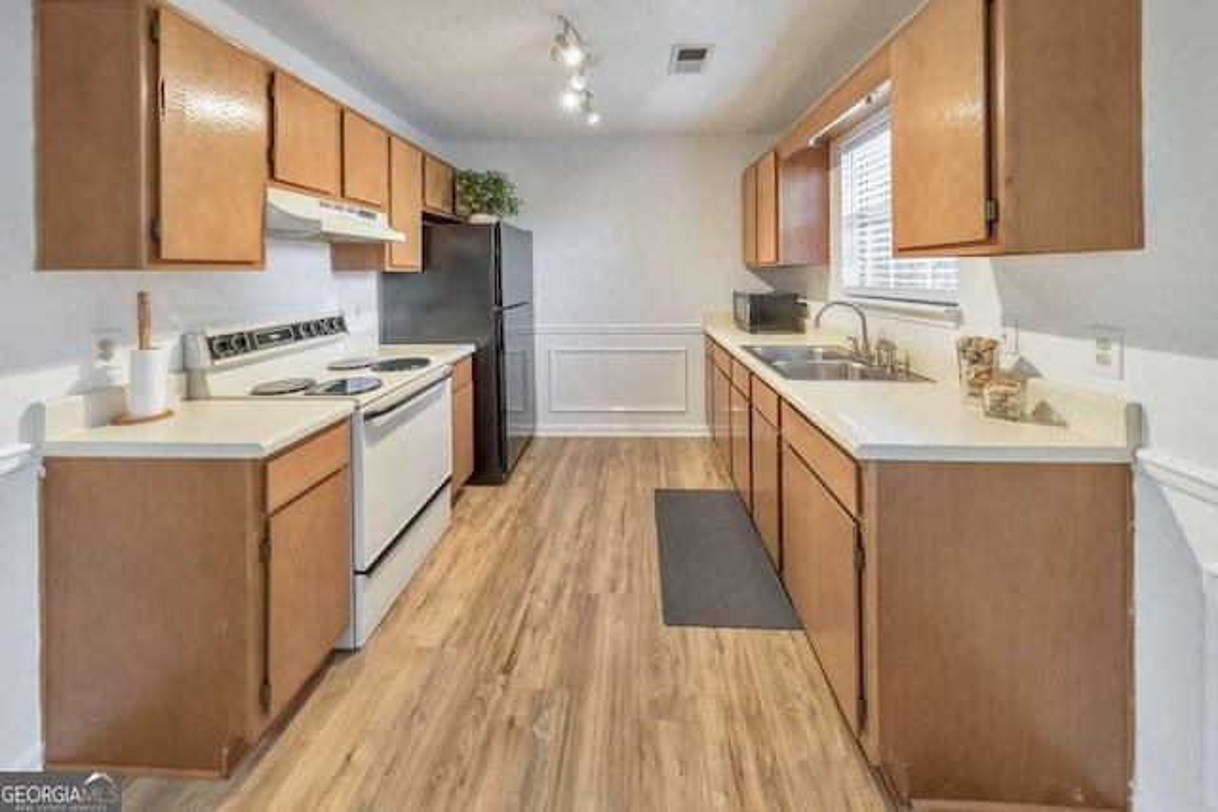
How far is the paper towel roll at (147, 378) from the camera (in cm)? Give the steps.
Edges: (148, 348), (147, 418)
True size ≈ 20.0 cm
Size in the image = √((148 − 147)² + (418 − 348)²) = 70 px
Focal length ≈ 730 px
Depth = focal length × true size / size in the image = 730 × 20.0 / 70 = 208.6 cm
